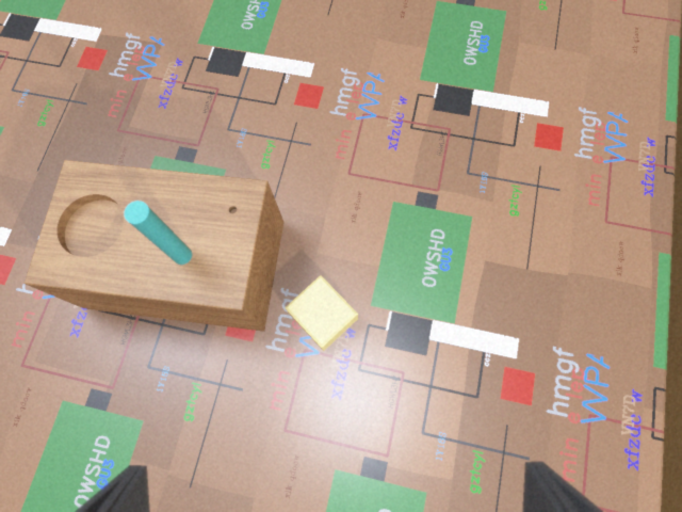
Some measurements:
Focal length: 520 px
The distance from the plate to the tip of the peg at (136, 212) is 0.056 m.
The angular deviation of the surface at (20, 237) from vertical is 90 deg.
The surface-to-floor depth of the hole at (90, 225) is 0.007 m.
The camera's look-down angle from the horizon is 72 deg.
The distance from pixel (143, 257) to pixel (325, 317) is 0.102 m.
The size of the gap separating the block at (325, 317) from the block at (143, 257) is 0.013 m.
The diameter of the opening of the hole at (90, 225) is 0.035 m.
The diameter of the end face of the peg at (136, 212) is 0.010 m.
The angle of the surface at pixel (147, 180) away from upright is 90 deg.
